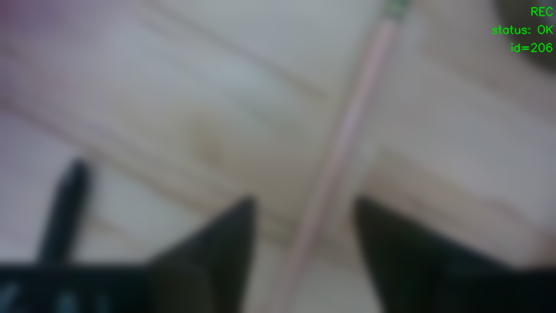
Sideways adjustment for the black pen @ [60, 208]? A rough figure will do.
left 10 cm
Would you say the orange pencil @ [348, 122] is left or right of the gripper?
right
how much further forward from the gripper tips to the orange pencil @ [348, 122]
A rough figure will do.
3 cm
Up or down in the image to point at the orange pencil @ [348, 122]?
up
